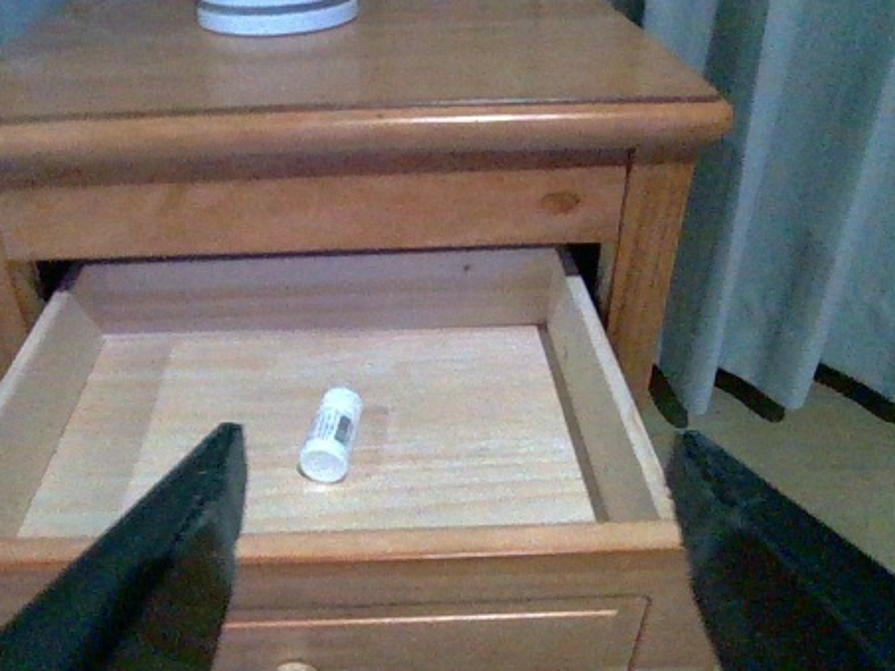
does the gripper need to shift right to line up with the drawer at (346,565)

nope

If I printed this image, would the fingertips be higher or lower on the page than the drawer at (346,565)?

higher

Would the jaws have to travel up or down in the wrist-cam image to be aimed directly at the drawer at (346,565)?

down

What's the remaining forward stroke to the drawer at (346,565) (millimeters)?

131

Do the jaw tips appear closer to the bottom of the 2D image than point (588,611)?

nope

